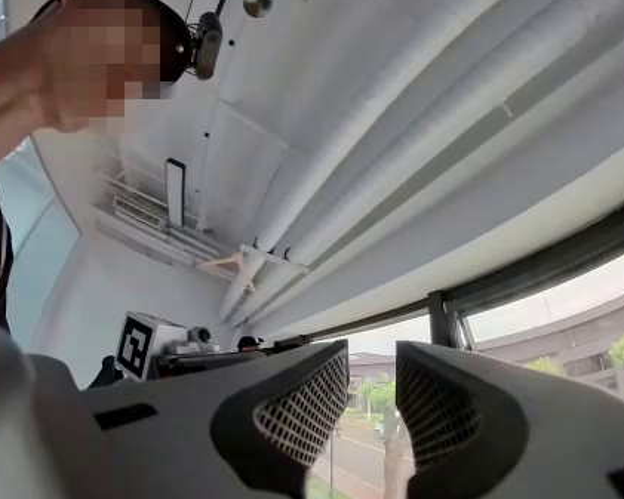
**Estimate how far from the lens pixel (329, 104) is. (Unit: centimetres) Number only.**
160.4

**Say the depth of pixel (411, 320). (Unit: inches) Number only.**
44.8

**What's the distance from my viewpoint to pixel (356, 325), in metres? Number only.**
1.523

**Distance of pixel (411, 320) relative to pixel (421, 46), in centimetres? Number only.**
121.6

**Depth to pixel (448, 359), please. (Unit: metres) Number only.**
0.071

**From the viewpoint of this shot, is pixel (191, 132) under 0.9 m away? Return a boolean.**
False

